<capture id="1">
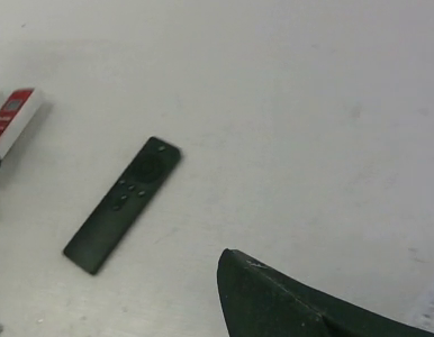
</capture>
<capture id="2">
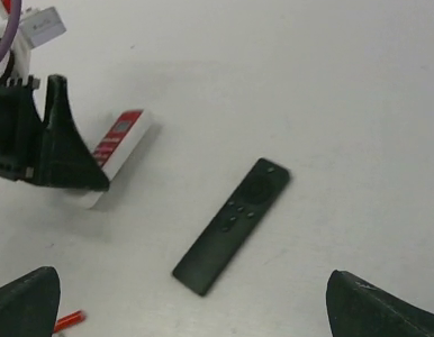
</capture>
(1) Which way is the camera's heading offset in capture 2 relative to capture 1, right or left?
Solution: left
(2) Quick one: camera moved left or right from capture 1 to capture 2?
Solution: left
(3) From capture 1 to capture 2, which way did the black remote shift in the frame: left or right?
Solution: right
